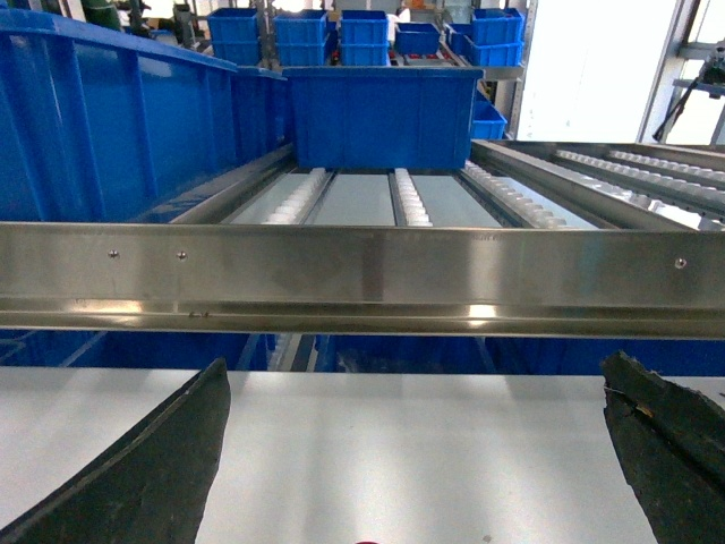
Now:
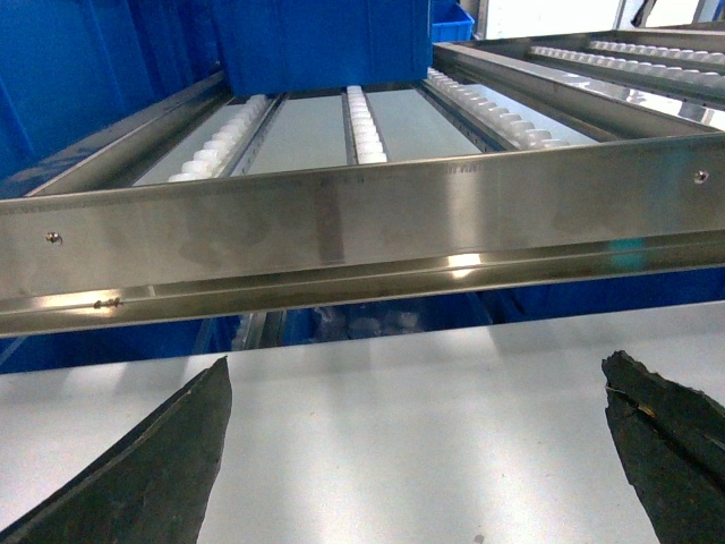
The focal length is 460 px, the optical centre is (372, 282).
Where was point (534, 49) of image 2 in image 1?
[559, 152]
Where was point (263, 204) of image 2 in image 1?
[341, 248]
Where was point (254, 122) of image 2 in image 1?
[317, 190]
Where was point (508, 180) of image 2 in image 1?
[528, 250]
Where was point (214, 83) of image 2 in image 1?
[285, 154]
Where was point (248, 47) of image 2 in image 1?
[317, 128]
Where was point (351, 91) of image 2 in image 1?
[399, 172]
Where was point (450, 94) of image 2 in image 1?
[483, 183]
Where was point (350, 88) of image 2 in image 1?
[398, 170]
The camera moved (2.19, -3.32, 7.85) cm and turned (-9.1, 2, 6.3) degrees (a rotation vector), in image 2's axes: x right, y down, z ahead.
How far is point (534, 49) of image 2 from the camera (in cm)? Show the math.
Match in image 1: (559, 152)
Lens distortion: small
Without the rotation = (559, 152) rotated by (9.1, -2, -6.3) degrees = (532, 51)
Disparity in x = 532 - 534 = -2 px, too small to triangulate
Depth ≈ 108.0 cm
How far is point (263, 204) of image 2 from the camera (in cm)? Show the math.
Match in image 1: (341, 248)
Lens distortion: small
Without the rotation = (341, 248) rotated by (9.1, -2, -6.3) degrees = (316, 178)
Disparity in x = 316 - 263 = 53 px
Pixels from centre = 316 - 372 = -56 px
Depth = (focal length × move right - pixels from centre × move ahead) / disparity = (460 × 2.19 - (-56) × 7.85) / 53 = (1007.4 - (-439.6)) / 53 = 1447 / 53 = 27.3 cm
